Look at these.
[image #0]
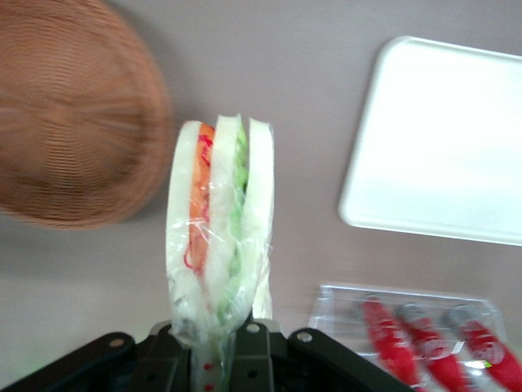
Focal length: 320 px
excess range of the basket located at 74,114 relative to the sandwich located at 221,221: 28 centimeters.
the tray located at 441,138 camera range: 45 centimeters.
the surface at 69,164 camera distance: 43 centimeters.
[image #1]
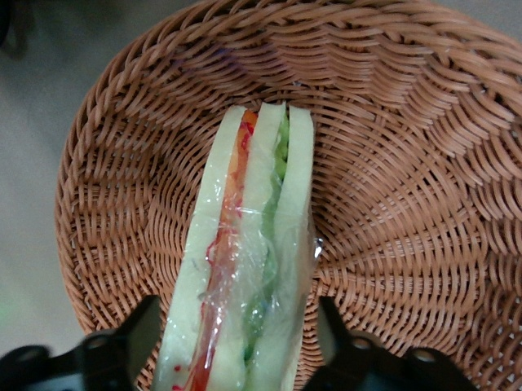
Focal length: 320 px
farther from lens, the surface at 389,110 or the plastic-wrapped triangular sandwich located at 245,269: The surface at 389,110.
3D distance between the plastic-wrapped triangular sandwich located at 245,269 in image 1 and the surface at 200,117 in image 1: 11 centimeters.
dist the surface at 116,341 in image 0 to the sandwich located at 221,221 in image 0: 5 centimeters.
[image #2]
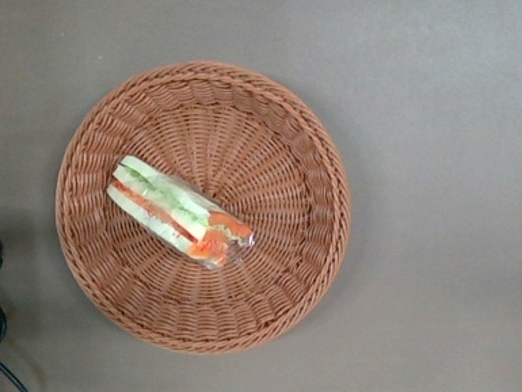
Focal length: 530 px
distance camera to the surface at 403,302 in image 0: 56 centimeters.
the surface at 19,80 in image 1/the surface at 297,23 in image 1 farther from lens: The surface at 19,80 in image 1.
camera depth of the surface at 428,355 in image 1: 10 centimeters.
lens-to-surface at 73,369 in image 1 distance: 9 centimeters.
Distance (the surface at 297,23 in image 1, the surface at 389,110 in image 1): 6 centimeters.
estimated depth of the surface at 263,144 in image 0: 14 centimeters.
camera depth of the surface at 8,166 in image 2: 56 centimeters.
